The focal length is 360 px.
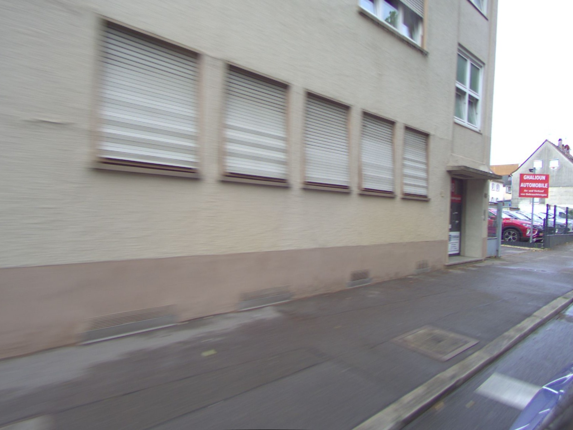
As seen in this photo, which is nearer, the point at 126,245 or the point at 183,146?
the point at 126,245

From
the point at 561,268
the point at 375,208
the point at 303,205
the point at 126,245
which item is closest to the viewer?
the point at 126,245

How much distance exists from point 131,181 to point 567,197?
69133 millimetres

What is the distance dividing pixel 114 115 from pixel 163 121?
520mm

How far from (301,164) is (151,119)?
2320 millimetres

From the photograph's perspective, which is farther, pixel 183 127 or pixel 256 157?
pixel 256 157

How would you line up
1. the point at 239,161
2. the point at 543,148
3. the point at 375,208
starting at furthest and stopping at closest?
the point at 543,148 > the point at 375,208 > the point at 239,161

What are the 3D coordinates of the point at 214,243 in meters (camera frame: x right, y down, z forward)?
(-0.90, 0.34, 4.40)

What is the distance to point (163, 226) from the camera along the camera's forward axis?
394cm

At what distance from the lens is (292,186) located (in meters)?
5.26

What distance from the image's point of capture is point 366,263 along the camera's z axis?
659cm

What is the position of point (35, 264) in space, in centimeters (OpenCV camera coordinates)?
(-228, 44, 312)

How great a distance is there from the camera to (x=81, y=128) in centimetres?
333

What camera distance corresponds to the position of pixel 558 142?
6120 cm

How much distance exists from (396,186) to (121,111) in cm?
535

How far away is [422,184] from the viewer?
7.91m

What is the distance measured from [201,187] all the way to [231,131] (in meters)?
0.83

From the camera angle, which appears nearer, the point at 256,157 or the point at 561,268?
the point at 256,157

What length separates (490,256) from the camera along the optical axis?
11.8m

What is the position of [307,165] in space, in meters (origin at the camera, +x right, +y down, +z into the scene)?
(0.32, -0.73, 5.46)

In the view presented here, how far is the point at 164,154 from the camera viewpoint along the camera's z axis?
390 centimetres

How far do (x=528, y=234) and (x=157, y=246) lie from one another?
17931mm

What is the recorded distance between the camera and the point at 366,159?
6435 mm
